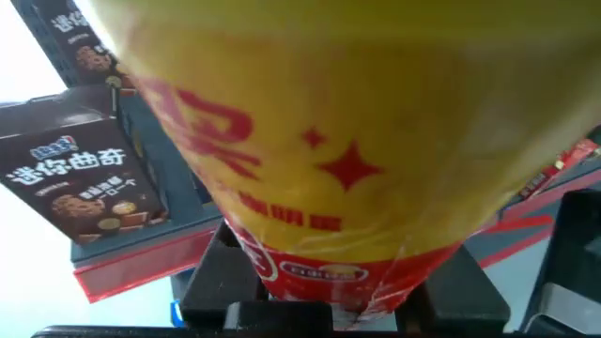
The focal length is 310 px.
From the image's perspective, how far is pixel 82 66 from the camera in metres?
0.316

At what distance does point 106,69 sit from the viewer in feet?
1.075
